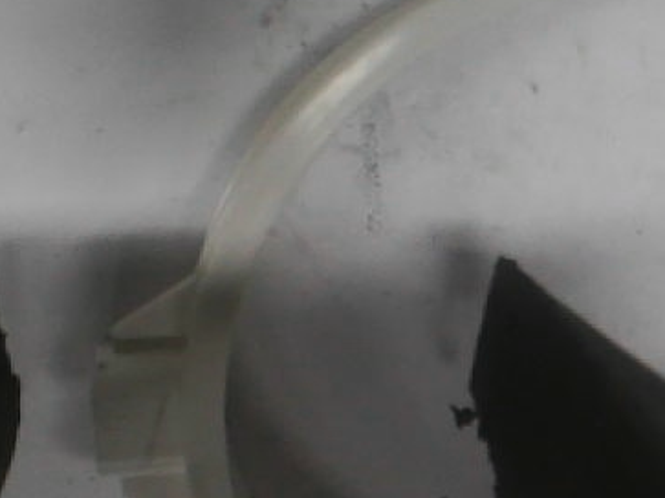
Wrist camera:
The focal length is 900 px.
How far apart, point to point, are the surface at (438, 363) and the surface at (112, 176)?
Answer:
About 6 centimetres
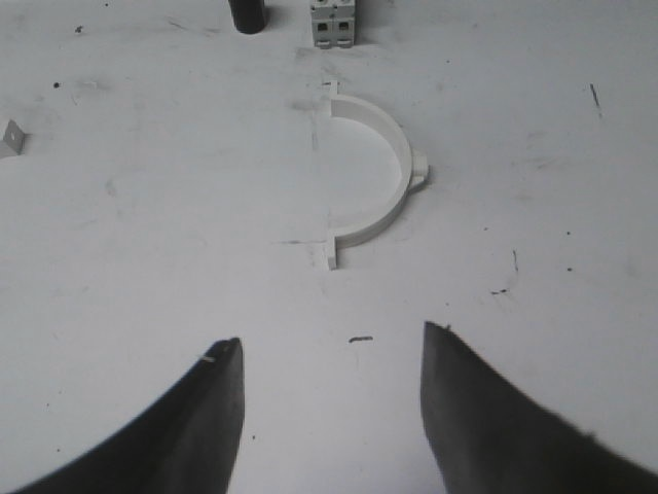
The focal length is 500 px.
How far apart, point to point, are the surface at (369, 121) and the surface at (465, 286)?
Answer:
About 15 centimetres
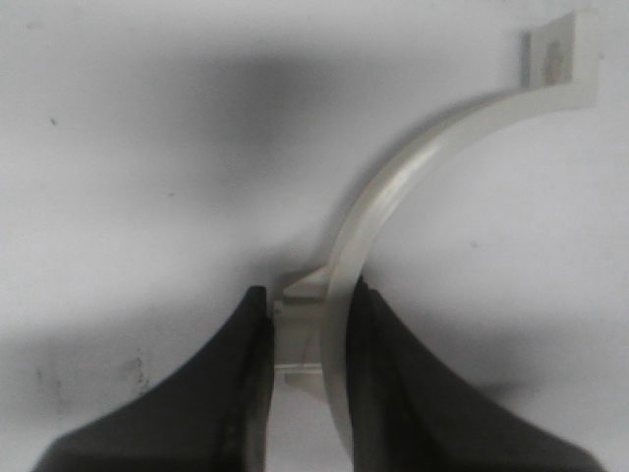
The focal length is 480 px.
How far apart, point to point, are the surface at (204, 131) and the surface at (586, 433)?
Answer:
About 15 centimetres
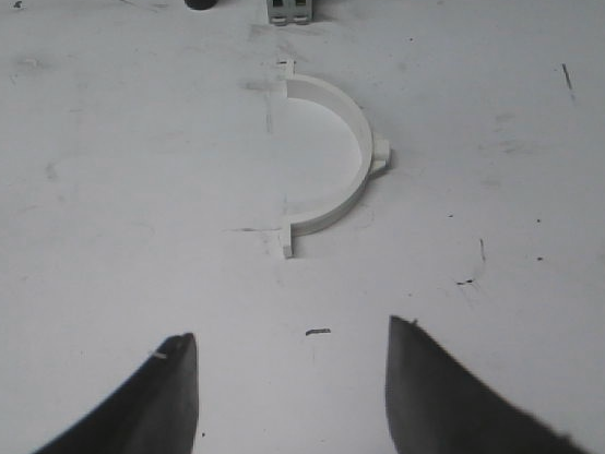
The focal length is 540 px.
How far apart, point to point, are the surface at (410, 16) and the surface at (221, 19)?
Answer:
About 15 centimetres
